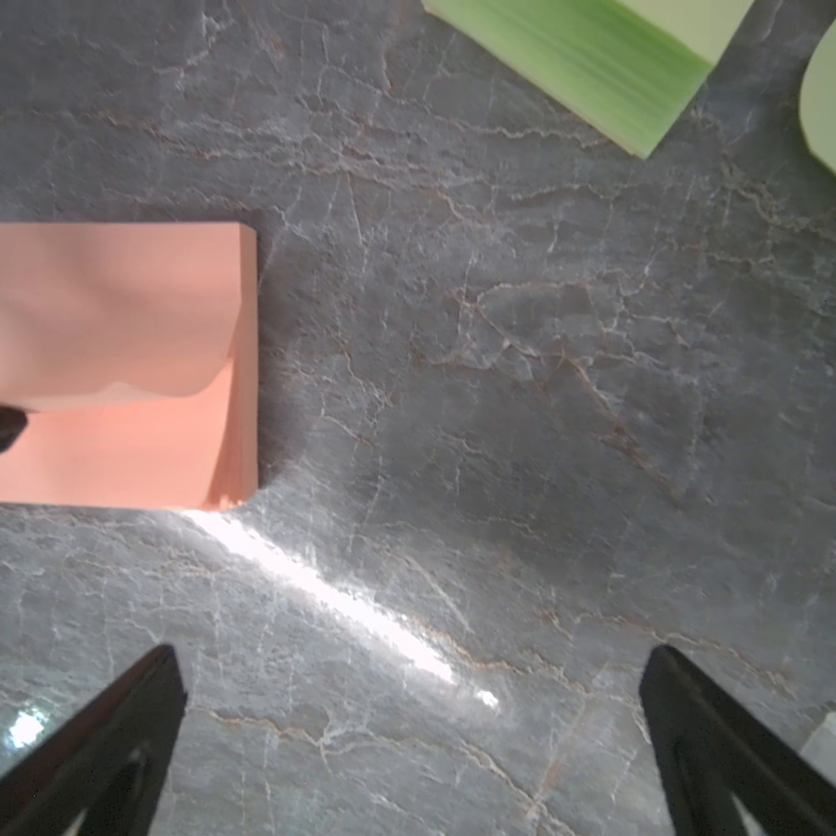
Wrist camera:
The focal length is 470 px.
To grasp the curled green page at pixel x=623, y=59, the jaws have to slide right.
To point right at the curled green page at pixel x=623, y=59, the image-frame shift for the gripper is up.
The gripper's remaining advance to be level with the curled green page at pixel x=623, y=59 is 75 mm.
